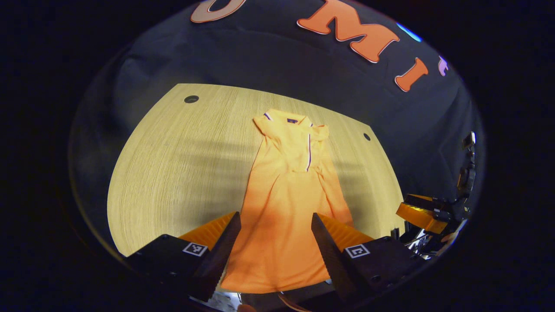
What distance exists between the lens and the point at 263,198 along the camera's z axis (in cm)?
29.2

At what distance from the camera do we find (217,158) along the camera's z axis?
1.046ft

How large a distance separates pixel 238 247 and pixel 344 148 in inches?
19.73

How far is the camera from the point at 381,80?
397 mm

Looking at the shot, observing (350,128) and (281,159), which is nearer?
(281,159)

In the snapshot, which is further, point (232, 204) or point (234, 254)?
point (232, 204)

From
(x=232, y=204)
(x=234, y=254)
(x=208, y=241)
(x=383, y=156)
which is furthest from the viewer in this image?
(x=383, y=156)

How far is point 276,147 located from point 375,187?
1.387ft

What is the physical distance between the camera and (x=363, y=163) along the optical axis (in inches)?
19.30

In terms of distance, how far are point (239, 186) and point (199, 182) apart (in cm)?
9.4

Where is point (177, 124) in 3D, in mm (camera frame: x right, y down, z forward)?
(-310, -122, 331)

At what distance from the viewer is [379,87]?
0.440 meters

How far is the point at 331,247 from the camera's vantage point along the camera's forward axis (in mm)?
79

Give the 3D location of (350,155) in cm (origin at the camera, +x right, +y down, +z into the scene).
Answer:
(28.0, -1.6, 48.5)

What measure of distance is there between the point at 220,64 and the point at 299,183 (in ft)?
1.902

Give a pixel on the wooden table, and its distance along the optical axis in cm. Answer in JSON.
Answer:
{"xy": [181, 164], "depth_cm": 27.6}

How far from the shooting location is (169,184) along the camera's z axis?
0.238 m

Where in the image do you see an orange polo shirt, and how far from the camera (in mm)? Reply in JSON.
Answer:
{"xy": [288, 203], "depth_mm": 302}

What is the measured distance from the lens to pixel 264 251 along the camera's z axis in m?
0.222
